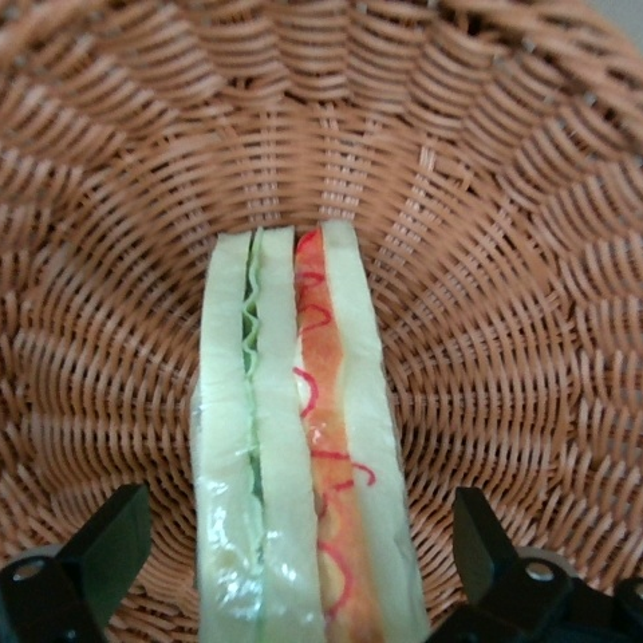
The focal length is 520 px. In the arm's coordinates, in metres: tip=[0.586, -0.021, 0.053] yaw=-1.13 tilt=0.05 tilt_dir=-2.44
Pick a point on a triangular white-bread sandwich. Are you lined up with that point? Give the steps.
Triangular white-bread sandwich: pixel (302, 444)
Going straight down, the gripper lands at: (305, 494)
Offset right in the image: about 0.001 m
Offset up in the image: about 0.030 m
Image right, in the arm's axes = (cos(yaw), sin(yaw)) = (cos(-1.13), sin(-1.13)) = (0.427, -0.904)
Image up, in the arm's axes = (-sin(yaw), cos(yaw)) = (0.904, 0.427)
Move = offset right * image right + offset up * image up = 0.001 * (0.427, -0.904) + 0.030 * (0.904, 0.427) = (0.028, 0.012) m
Goal = tip + move = (0.586, -0.021) + (0.028, 0.012) = (0.614, -0.009) m
Length of the move = sqrt(0.028^2 + 0.012^2) = 0.030 m
Lined up (within 0.02 m)? 0.030 >= 0.02, so no
